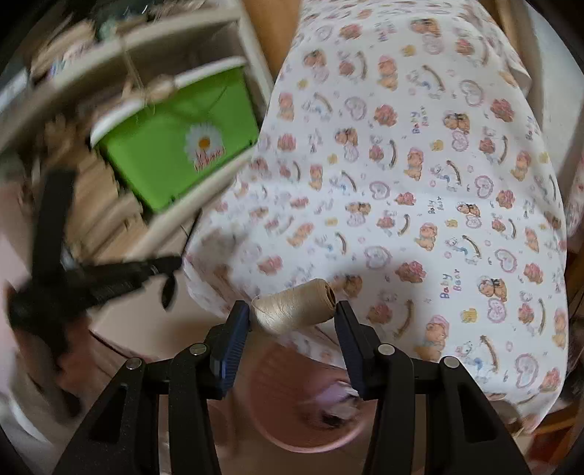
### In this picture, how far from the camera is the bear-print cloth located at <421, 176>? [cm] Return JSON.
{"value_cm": 27.9}

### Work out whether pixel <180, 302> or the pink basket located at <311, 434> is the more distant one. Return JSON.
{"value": "pixel <180, 302>"}

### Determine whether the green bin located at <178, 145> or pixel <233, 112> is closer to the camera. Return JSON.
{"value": "green bin located at <178, 145>"}

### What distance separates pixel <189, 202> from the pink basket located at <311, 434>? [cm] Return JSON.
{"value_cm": 60.7}

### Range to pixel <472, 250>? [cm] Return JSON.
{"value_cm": 20.2}

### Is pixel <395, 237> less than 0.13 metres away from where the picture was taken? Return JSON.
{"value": false}

